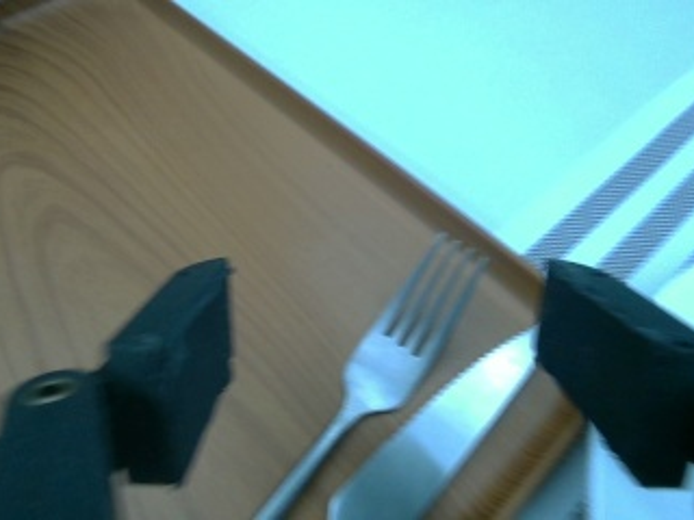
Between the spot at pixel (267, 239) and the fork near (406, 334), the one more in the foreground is the fork near (406, 334).
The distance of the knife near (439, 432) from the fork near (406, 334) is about 1.4 inches.
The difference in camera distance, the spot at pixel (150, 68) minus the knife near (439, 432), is 4.5 inches.
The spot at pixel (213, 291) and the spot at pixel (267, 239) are 4.4 inches apart.
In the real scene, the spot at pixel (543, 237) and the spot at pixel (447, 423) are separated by 3.6 inches, point to point.
